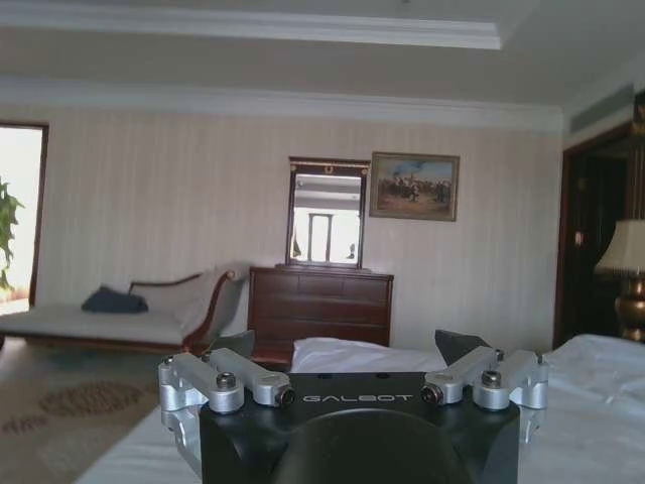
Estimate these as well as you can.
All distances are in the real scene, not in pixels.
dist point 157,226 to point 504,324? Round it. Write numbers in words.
three hundred thirty-one centimetres
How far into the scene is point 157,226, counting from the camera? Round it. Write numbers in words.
three hundred sixty-nine centimetres
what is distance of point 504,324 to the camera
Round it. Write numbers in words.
three hundred sixty-two centimetres
